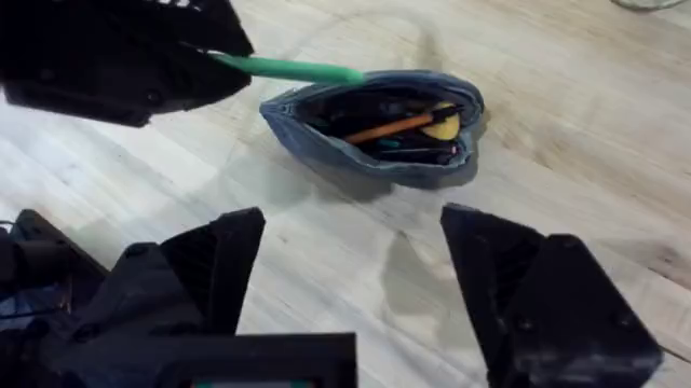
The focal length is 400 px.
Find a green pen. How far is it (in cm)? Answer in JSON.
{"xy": [317, 73], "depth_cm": 21.3}
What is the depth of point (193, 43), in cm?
19.4
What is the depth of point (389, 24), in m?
0.47
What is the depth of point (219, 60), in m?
0.20
